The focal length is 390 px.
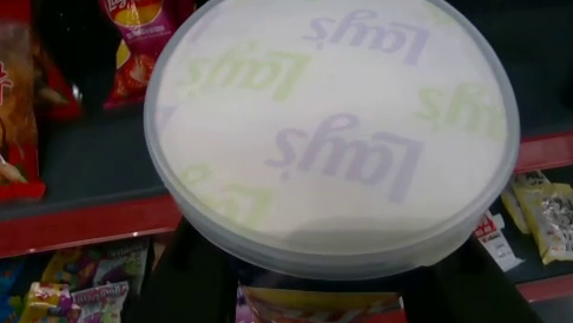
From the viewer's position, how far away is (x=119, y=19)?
0.472 m

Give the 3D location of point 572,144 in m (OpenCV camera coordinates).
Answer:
(0.315, -0.019, 0.423)

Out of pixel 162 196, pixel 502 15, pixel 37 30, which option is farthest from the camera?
pixel 502 15

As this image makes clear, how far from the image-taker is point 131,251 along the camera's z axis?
81.4 centimetres

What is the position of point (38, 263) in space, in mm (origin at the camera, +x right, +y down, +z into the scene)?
(-524, 216, 802)

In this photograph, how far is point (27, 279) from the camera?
0.780 metres

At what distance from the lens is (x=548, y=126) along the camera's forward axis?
43.3 centimetres

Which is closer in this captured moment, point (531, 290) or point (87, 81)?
point (87, 81)

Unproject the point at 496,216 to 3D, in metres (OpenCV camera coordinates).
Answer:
(0.439, 0.115, 0.797)

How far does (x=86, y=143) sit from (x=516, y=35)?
62.7cm

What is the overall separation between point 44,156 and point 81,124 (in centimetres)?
6.4

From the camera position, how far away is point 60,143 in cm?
46.8

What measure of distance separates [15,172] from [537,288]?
88.2cm

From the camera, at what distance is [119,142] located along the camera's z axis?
1.514 ft

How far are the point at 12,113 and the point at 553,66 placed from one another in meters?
0.675

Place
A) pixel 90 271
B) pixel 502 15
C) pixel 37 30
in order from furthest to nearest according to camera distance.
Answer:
pixel 90 271, pixel 502 15, pixel 37 30

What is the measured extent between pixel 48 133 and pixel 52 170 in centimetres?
7.9

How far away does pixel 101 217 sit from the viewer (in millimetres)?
385

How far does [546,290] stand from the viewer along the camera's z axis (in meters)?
0.753

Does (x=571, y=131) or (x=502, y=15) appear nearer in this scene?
(x=571, y=131)

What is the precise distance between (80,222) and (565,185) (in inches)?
37.80

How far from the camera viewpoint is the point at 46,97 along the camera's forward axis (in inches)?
19.58

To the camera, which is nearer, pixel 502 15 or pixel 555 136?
pixel 555 136
